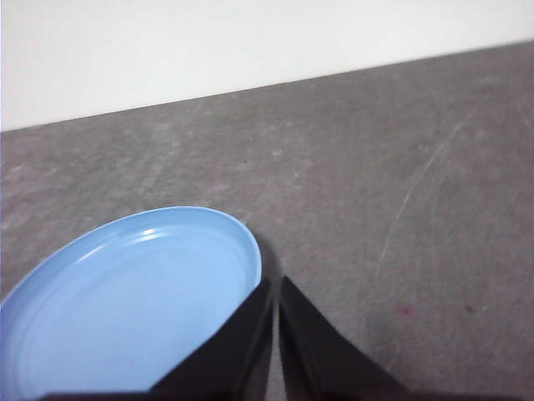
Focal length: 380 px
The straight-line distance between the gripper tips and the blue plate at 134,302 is 20.6 cm.
